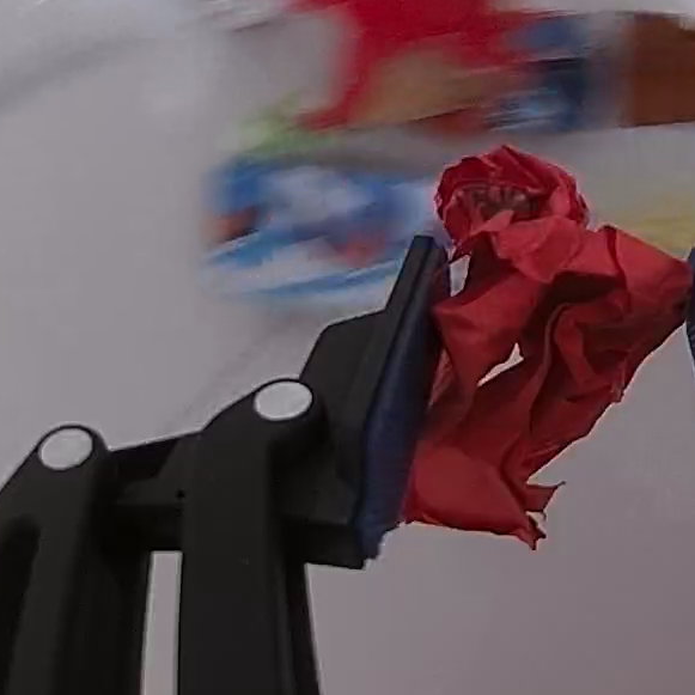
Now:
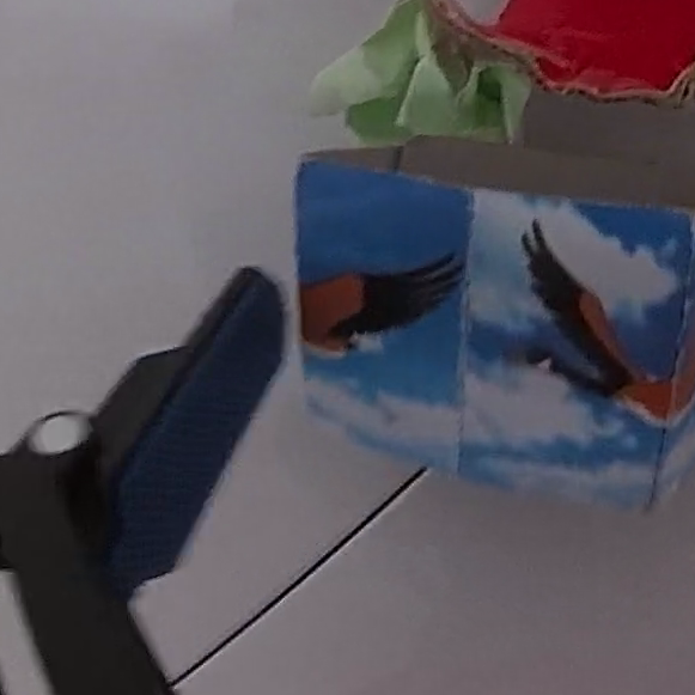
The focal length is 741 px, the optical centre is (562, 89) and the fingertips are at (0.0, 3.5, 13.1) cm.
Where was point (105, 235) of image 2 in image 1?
[113, 224]
